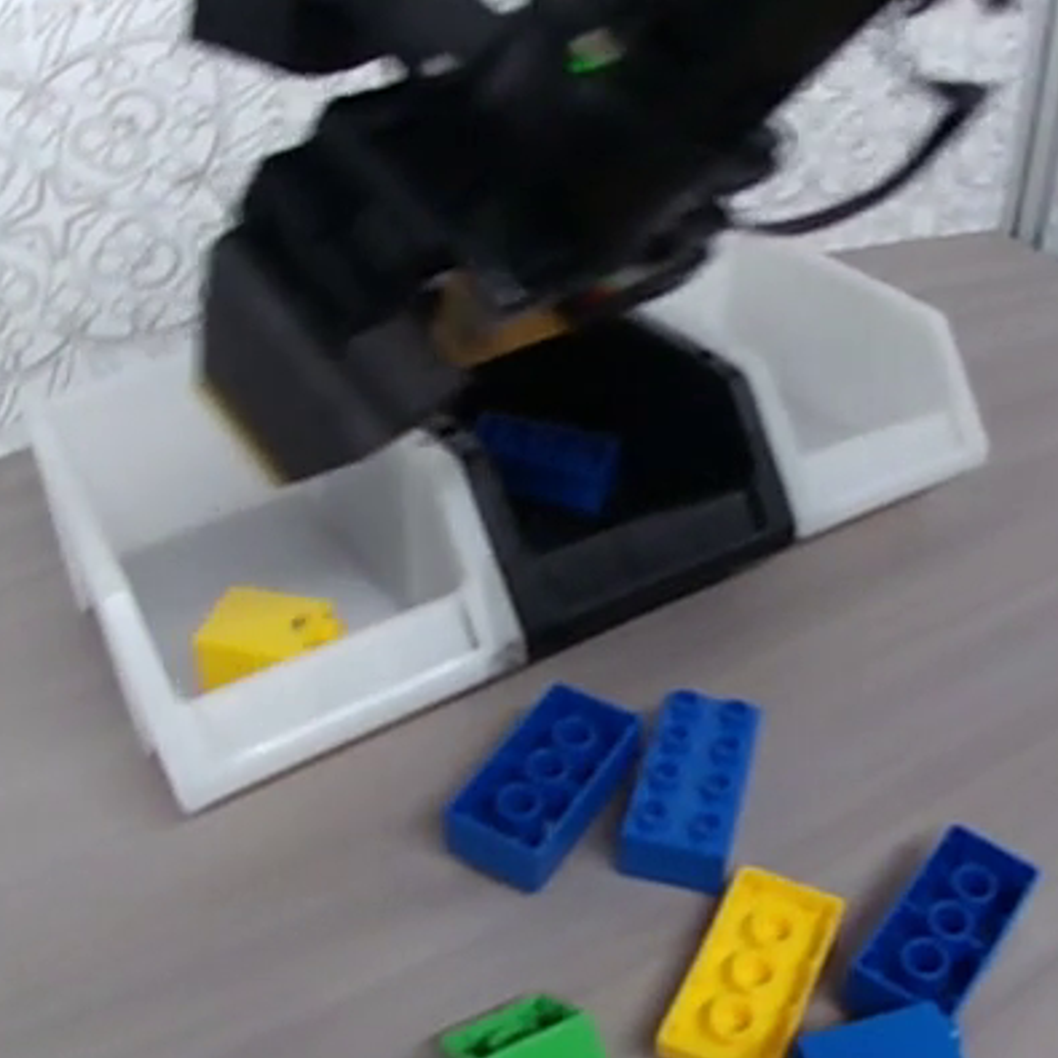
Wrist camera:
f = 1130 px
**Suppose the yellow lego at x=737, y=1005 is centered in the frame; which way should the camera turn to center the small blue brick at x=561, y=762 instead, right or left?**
left

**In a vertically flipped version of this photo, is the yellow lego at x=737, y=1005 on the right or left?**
right

